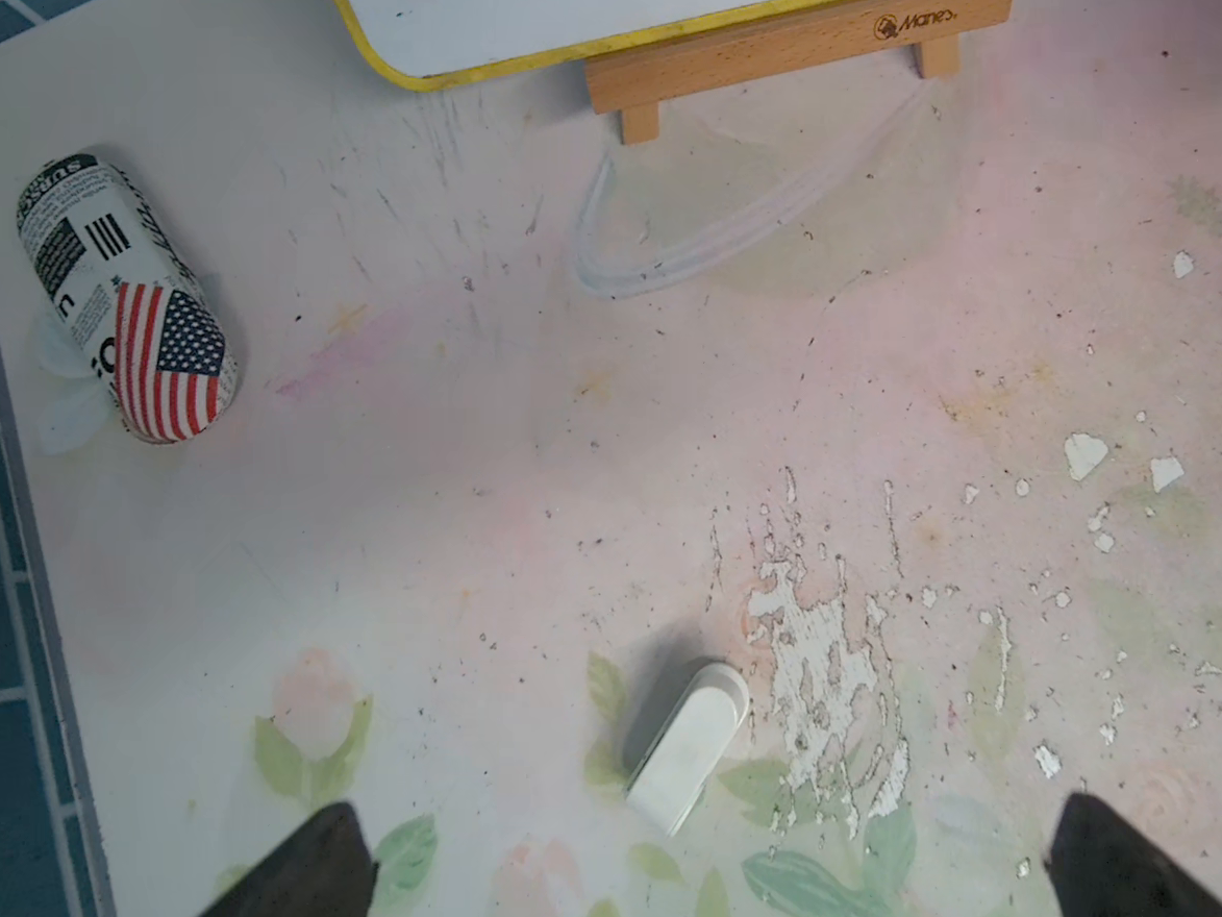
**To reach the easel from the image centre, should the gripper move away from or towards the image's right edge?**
towards

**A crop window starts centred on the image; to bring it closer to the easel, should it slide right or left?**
right

